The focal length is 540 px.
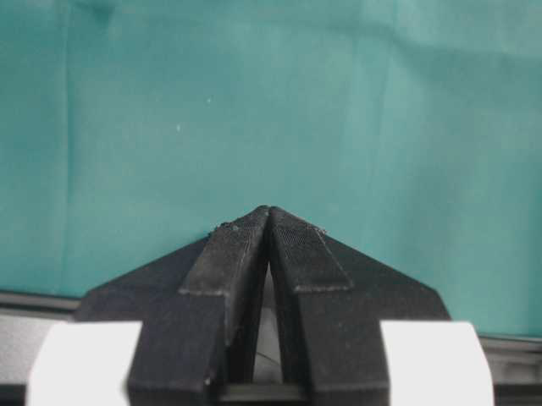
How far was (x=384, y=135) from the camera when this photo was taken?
364 millimetres

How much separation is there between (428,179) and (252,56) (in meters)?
0.15

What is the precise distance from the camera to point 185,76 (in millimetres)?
348

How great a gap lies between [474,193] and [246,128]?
165mm

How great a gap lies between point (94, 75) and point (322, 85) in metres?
0.15

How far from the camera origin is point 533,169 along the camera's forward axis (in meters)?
0.38

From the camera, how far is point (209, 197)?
0.36 metres

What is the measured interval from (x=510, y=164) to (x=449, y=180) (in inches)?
1.74

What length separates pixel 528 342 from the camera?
39.1cm

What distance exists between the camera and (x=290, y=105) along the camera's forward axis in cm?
35.6

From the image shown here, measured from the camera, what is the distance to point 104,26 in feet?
1.11

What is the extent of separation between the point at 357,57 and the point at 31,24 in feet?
0.69

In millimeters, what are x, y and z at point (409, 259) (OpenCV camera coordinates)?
(105, 42, 381)

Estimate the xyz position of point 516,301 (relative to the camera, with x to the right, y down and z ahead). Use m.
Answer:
(0.186, 0.075, 0.392)

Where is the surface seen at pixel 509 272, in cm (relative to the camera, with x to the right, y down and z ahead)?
(17.9, 5.3, 38.8)

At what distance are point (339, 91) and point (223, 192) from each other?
0.10 m

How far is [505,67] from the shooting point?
361 millimetres

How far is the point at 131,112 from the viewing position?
35.0 cm
